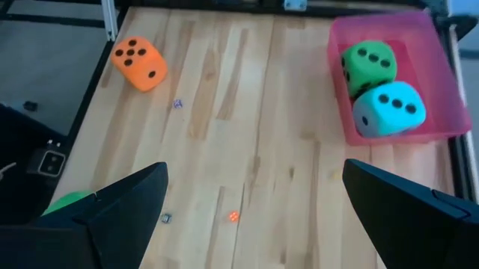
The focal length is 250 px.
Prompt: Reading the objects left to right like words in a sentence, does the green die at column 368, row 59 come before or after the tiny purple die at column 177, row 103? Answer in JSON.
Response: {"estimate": "after"}

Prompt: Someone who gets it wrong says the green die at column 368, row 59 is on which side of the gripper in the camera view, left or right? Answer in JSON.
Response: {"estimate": "left"}

